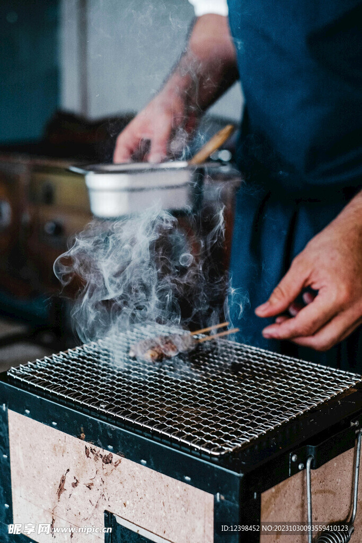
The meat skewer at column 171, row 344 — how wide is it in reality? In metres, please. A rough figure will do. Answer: Around 0.03 m.
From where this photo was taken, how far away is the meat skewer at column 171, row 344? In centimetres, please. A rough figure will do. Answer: Around 108 cm.
